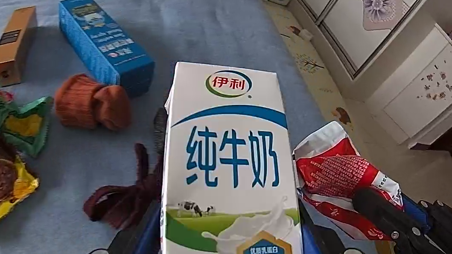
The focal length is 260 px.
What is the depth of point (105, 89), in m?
0.218
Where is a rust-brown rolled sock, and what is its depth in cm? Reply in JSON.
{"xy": [93, 107], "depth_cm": 21.8}
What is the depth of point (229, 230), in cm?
8.8
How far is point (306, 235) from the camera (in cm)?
9.1
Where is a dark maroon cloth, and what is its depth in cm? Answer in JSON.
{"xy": [124, 201], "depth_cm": 19.3}
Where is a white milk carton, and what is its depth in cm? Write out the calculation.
Position in the image: (231, 188)
Opposite edges: (161, 195), (295, 189)
Size in the image = sqrt((295 - 161)^2 + (195 - 189)^2) = 134 px
Real size: about 5.1 cm
Distance from the camera = focal length * real size / size in the image = 260 * 5.1 / 134 = 9.9 cm
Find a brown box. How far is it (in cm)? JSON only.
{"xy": [13, 45], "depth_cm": 21.1}
